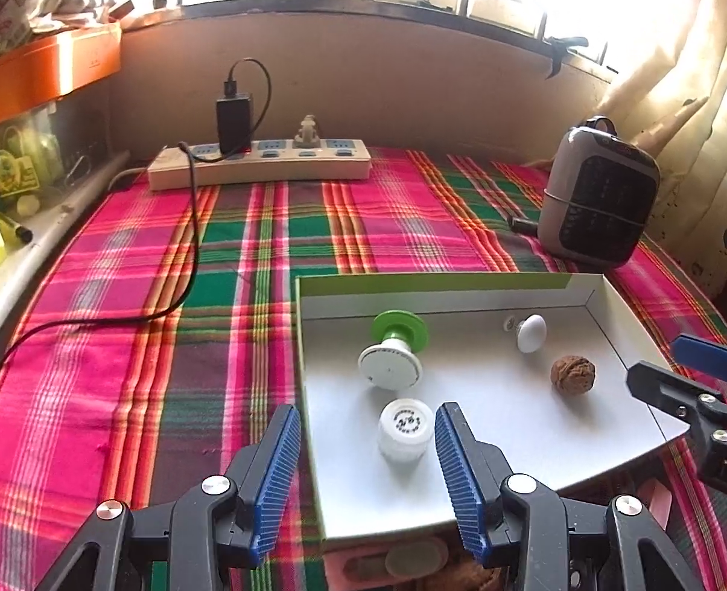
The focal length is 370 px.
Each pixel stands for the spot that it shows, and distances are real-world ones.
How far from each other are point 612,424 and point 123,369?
308 millimetres

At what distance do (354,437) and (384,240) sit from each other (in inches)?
7.06

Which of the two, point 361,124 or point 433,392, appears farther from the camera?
point 361,124

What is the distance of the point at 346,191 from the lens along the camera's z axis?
37.5 centimetres

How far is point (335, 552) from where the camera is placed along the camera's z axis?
118 millimetres

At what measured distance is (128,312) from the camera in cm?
21.9

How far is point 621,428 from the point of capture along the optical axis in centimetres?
18.8

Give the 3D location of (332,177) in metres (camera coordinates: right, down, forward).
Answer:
(-0.034, -0.129, 0.394)

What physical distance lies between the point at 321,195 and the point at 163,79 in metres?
0.33

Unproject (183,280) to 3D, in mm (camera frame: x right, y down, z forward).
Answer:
(-131, -12, 250)

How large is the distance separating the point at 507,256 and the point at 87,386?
341mm

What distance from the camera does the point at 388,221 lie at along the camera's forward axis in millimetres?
335

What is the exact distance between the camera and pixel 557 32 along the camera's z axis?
1.428 ft

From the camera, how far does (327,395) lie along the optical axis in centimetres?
19.2

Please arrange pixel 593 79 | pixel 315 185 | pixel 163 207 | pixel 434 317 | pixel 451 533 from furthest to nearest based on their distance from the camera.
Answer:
pixel 593 79 → pixel 315 185 → pixel 163 207 → pixel 434 317 → pixel 451 533

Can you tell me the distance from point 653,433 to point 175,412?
30.2cm

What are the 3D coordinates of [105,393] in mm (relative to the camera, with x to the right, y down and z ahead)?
(-151, 54, 174)

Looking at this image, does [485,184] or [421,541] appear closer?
[421,541]

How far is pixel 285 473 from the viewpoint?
3.65 inches

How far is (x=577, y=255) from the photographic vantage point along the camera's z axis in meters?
0.32

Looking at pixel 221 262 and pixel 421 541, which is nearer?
pixel 421 541

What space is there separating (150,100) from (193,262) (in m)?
0.37

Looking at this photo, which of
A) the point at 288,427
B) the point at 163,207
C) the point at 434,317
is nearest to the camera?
the point at 288,427
